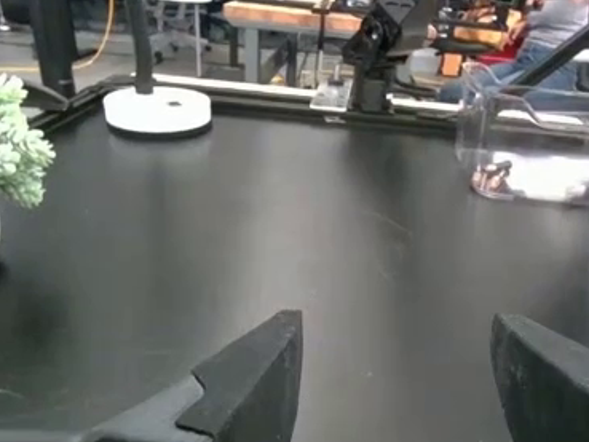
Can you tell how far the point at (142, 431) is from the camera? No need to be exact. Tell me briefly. The distance from the camera to the point at (142, 431) is 0.06 meters.
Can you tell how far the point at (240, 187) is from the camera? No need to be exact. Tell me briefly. The distance from the camera to the point at (240, 187) is 0.65 meters.
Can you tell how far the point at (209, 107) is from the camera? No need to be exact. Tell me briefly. The distance from the camera to the point at (209, 107) is 0.89 meters.
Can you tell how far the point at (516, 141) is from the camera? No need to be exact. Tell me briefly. The distance from the camera to the point at (516, 141) is 0.61 meters.
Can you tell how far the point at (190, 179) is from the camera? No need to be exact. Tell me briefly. The distance from the camera to the point at (190, 179) is 0.67 meters.
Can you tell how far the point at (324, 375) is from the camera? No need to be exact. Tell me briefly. The distance from the camera to the point at (324, 375) is 0.36 meters.
